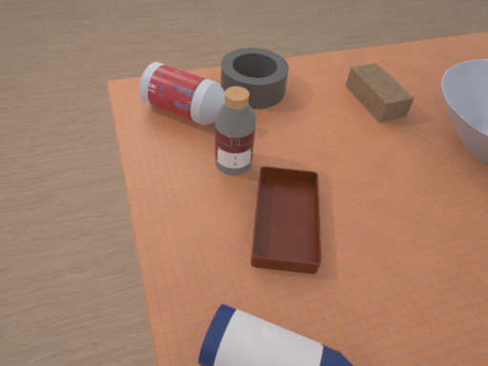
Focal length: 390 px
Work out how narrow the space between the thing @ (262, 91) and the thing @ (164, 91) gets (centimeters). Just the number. 2.6
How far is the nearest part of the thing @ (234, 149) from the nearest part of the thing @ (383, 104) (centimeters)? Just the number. 23.4
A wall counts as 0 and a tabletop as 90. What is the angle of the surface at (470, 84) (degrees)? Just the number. 38
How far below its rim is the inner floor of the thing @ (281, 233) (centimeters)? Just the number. 1.9
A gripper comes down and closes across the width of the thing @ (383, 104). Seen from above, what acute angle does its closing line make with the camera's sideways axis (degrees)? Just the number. 24
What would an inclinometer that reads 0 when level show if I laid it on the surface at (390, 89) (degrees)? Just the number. 0
